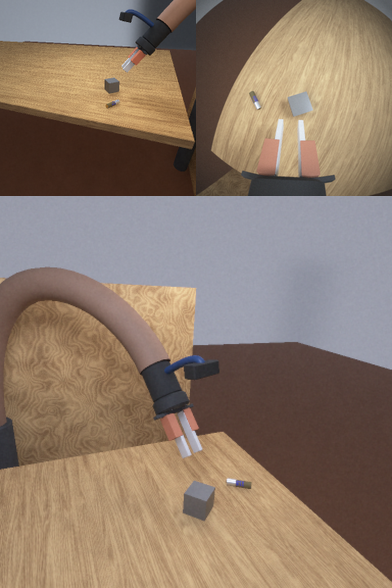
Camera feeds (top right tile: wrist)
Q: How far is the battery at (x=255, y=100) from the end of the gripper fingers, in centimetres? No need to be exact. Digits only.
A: 13
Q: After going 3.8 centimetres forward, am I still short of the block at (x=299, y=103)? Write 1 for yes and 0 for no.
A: 1
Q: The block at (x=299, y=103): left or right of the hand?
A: right
